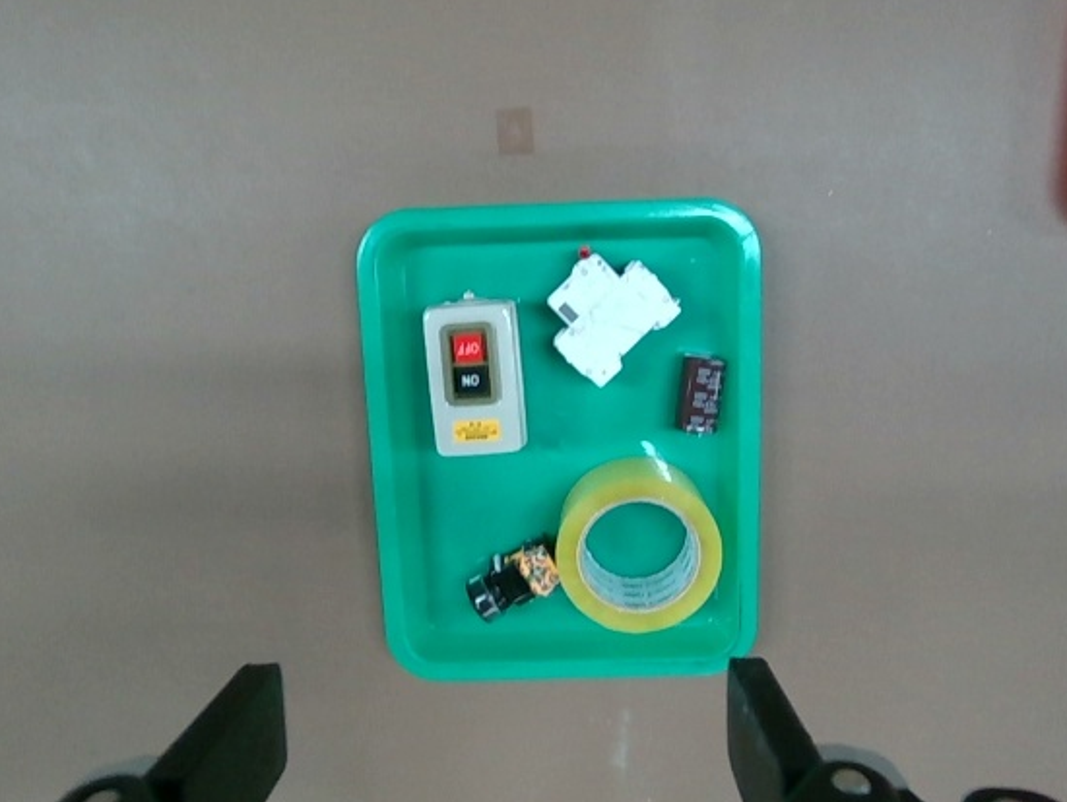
Would the claim that the tape is smaller than the green tray seen at (445, 509) be incorrect for the real objects?
no

Which one is the better candidate to cover up the other by being placed over it, the tape or the green tray seen at (445, 509)?
the green tray

